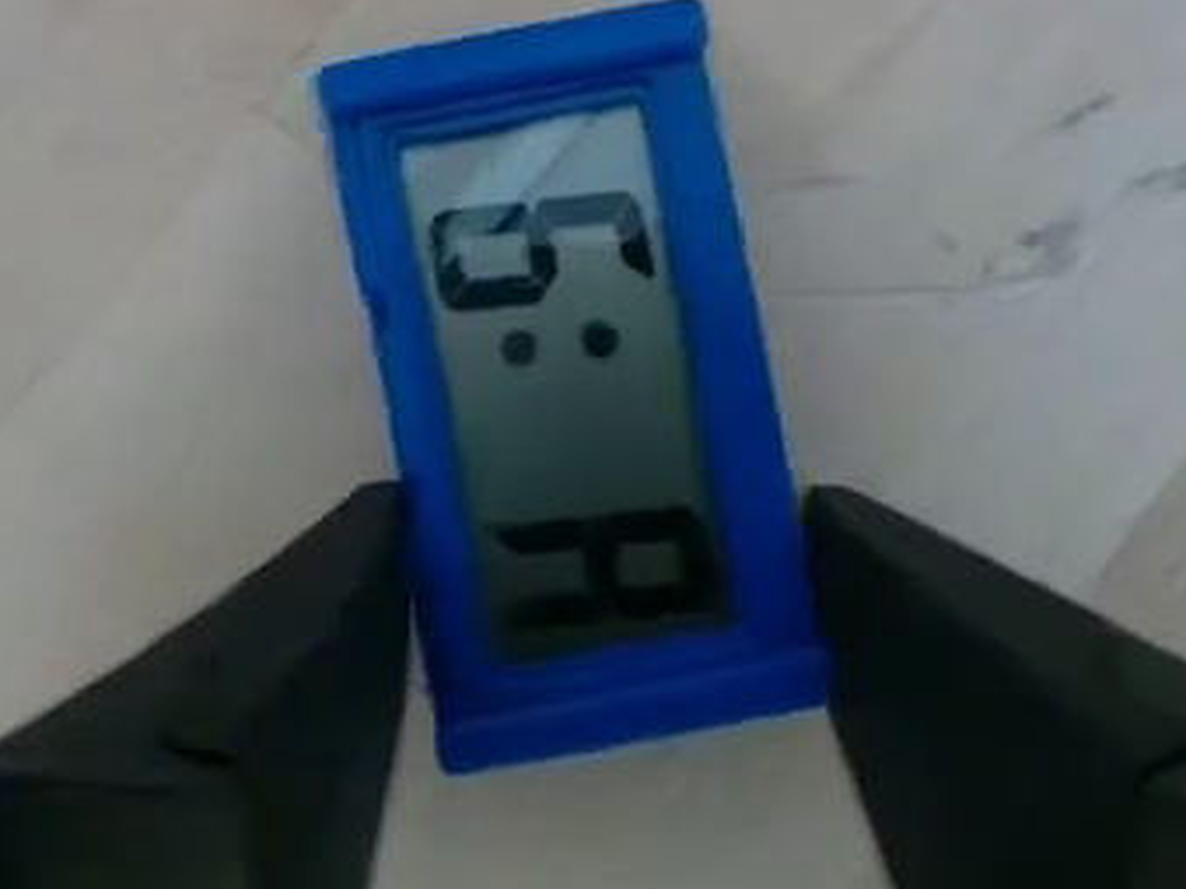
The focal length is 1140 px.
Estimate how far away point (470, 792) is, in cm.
10.4
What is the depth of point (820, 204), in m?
0.104
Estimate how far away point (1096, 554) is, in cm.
10.3
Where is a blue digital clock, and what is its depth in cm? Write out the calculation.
Pixel: (540, 208)
Endpoints: (510, 32), (637, 735)
Apparent span = √((637 − 510)² + (735 − 32)²) = 714 px
Real span ≈ 5.9 cm
Distance from the camera = focal length × real span / apparent span = 1140 × 5.9 / 714 = 9.4 cm
